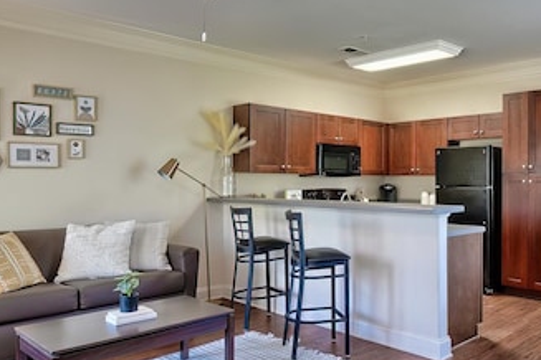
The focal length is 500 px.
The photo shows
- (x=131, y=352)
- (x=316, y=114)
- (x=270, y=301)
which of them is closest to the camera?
(x=131, y=352)

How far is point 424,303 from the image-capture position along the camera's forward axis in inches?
143

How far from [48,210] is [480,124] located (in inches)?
193

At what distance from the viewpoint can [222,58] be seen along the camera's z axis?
5.65 metres

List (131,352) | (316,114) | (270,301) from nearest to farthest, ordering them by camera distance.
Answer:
(131,352) → (270,301) → (316,114)

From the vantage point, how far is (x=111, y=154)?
4982mm

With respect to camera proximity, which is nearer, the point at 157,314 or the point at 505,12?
the point at 157,314

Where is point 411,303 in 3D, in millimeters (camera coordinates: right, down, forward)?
(1086, 940, 3714)

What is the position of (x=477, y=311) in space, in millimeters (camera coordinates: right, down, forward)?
(1718, 1087, 3947)

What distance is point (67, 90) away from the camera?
4.72 meters

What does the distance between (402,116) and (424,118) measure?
0.42m

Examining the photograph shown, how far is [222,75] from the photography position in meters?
5.72

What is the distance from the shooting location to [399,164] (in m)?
7.19

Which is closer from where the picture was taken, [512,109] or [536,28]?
[536,28]

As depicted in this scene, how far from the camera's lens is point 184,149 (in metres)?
5.44

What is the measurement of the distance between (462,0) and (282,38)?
1898 millimetres

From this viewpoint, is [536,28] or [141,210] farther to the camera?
[141,210]

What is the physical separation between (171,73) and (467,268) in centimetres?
352

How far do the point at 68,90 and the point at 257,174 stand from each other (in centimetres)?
220

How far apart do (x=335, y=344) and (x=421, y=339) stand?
2.28 ft

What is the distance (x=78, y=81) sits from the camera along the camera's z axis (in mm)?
4786

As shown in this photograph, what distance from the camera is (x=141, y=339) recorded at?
2945 millimetres

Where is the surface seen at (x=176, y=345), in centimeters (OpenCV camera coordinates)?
(-71, 129, 405)
